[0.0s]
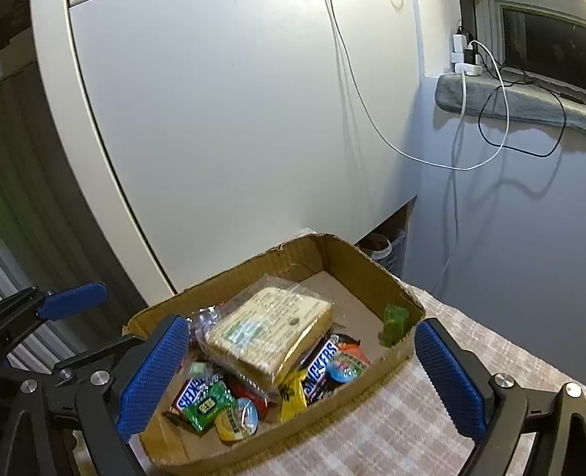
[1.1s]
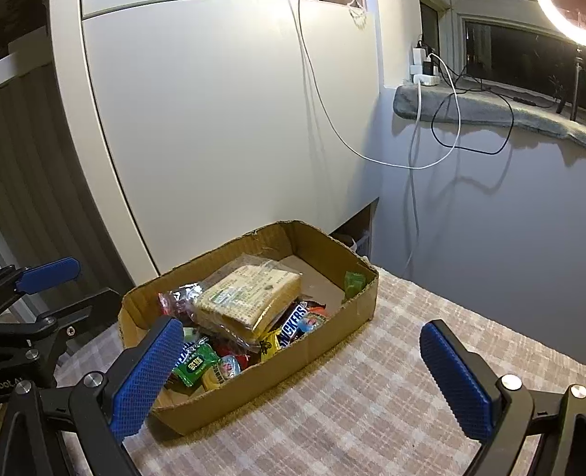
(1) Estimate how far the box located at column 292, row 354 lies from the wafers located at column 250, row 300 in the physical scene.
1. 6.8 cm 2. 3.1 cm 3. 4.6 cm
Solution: 1
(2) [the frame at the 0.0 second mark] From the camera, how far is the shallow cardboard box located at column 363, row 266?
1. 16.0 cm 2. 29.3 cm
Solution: 2
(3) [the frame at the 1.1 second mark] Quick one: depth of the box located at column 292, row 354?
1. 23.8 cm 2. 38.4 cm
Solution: 1
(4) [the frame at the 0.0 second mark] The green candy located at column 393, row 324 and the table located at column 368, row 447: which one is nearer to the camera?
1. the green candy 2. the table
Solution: 2
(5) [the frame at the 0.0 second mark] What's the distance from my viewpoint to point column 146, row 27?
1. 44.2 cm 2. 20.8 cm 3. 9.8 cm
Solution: 2
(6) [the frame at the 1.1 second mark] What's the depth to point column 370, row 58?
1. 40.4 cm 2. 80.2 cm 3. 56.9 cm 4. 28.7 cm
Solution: 3
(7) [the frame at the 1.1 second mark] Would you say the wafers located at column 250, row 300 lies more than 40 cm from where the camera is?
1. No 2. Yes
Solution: 1
